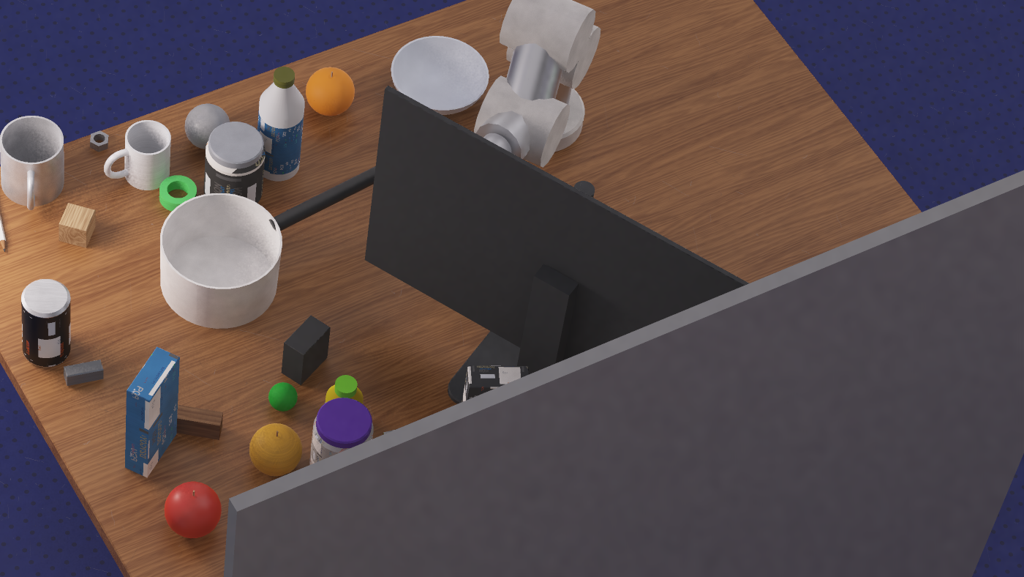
What distance is the can at (46, 322) from the camera at? Tell me briefly.
Answer:
It's 4.27 m away.
Find the depth of the jar at (235, 161). Tell me briefly.
Answer:
Approximately 4.46 m.
how far away is the cube at (77, 225) from the camera in this shot
Tell me briefly.
Answer:
Close to 4.46 m.
I need to know if the surface at (633, 392) is closer than 2.2 m to the camera.
Answer:
no
At what distance from the camera does the surface at (176, 574) appear? Tell me briefly.
Answer:
I'd say 4.17 m.
What depth does the camera see the surface at (763, 561) at? Tell me briefly.
Answer:
Estimated at 4.50 m.
